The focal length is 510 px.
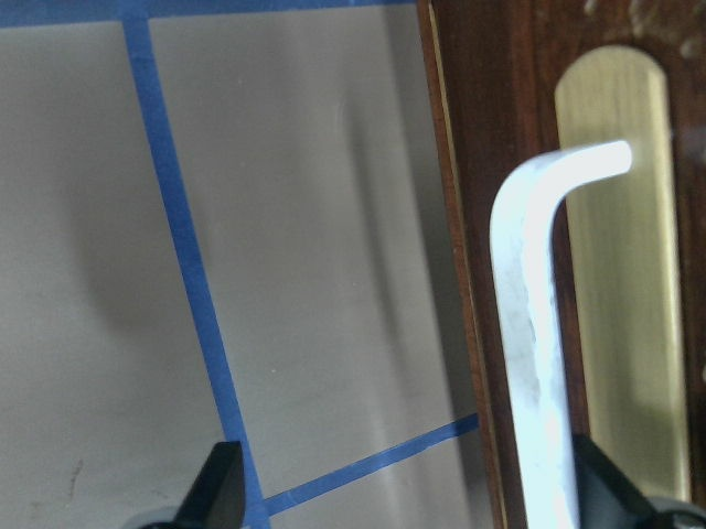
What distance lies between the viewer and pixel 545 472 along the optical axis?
5.04 inches

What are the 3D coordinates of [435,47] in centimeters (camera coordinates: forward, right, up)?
(24.7, 3.8, 10.6)

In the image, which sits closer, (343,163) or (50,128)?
(50,128)

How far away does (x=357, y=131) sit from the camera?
254mm

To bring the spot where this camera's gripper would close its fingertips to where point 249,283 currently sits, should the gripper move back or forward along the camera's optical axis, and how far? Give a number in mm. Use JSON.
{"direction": "forward", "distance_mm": 82}

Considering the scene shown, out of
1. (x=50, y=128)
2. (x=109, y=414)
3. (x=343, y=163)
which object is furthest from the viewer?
(x=343, y=163)

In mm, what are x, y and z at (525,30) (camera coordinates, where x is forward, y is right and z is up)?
(184, 61, 85)

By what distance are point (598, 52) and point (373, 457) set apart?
0.729 feet

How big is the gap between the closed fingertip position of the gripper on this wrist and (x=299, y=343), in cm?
10.5

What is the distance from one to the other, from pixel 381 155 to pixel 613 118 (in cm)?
13.4

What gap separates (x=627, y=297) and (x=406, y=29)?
0.180 meters

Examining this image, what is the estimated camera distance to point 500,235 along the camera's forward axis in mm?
128

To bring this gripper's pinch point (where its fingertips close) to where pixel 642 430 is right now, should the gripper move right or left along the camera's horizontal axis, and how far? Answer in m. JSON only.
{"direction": "right", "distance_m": 0.069}

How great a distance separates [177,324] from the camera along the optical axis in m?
0.231

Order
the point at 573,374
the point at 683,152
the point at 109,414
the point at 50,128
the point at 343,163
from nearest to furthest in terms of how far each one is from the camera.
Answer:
the point at 683,152 → the point at 573,374 → the point at 50,128 → the point at 109,414 → the point at 343,163

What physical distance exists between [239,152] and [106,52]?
0.065m

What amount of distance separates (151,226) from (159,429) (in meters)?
0.093

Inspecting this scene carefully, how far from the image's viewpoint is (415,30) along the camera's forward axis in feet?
0.852

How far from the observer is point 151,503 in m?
0.237

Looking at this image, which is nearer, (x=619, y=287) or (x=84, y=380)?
(x=619, y=287)

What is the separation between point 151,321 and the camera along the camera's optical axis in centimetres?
22.7

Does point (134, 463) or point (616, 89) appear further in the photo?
point (134, 463)

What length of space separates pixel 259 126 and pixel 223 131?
1.7cm

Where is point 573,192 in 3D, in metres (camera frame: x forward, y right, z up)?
(0.153, 0.065, 0.022)

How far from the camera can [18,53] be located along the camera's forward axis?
19.6 cm

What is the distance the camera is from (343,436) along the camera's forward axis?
0.892 ft

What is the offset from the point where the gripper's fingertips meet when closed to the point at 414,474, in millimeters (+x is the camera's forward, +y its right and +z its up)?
(132, 21, -61)
